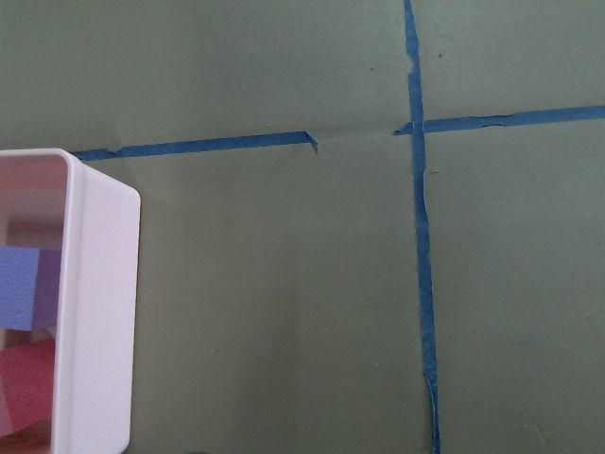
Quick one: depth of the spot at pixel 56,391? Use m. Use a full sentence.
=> From the look of it, the spot at pixel 56,391 is 0.271 metres from the camera.
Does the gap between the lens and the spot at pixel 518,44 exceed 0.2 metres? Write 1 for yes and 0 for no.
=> 1
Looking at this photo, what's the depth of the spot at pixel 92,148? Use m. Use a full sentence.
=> The distance from the camera to the spot at pixel 92,148 is 0.396 metres.
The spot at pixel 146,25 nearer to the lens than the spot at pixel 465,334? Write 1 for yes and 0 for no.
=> 0
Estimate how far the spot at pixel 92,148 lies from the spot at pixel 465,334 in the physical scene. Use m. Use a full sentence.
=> The real-world distance between the spot at pixel 465,334 and the spot at pixel 92,148 is approximately 0.356 metres.
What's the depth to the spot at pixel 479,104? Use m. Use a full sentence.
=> The spot at pixel 479,104 is at a depth of 0.346 metres.
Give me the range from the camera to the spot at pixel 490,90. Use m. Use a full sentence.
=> The range from the camera to the spot at pixel 490,90 is 0.346 metres.
